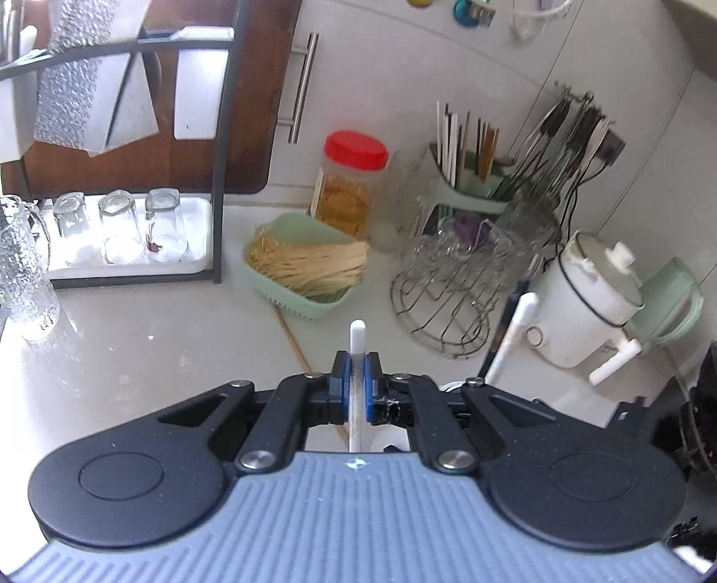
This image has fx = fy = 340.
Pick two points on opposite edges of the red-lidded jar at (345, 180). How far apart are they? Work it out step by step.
True size ≈ 8.6 cm
Endpoints: (319, 173), (375, 190)
Size in pixels = √((375 - 319)² + (190 - 173)²) = 59 px
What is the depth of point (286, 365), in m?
0.37
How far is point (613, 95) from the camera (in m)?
0.53
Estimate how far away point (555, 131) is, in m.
0.51
